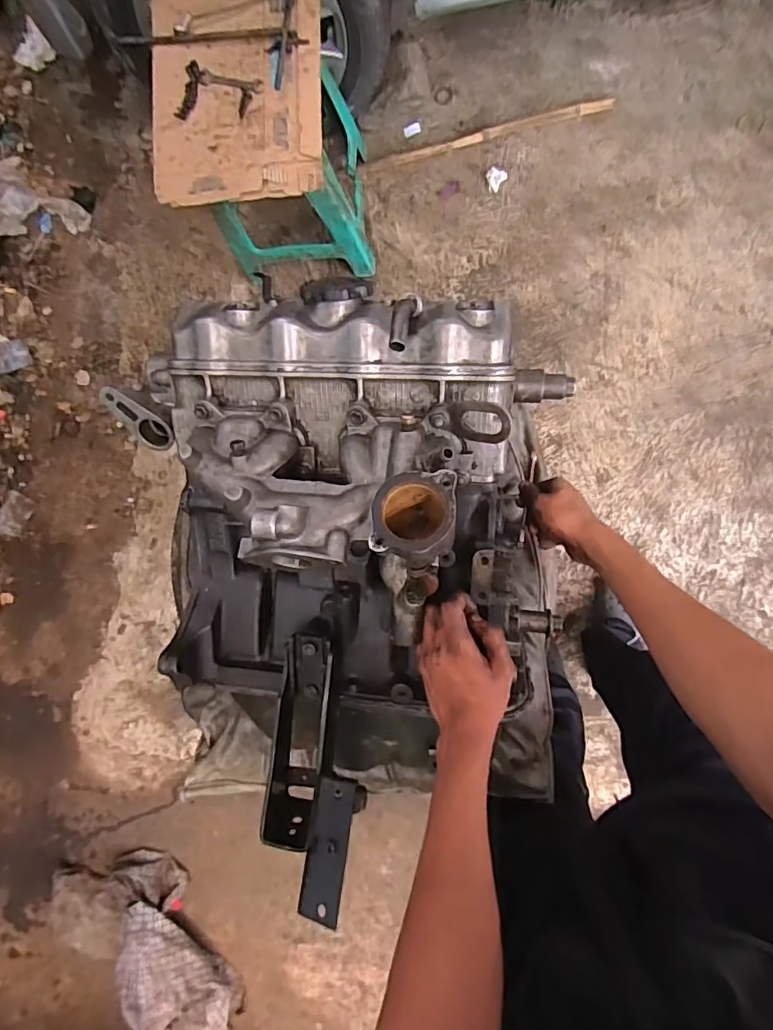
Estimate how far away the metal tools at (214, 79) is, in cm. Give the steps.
Endpoints: (184, 89), (261, 89)
Actual span ≈ 12.8 cm
Span in pixels = 261 - 184 = 77 px
Focal length ≈ 520 px
Distance from the camera = focal length · actual span / span in pixels = 520 · 12.8 / 77 = 86.4 cm
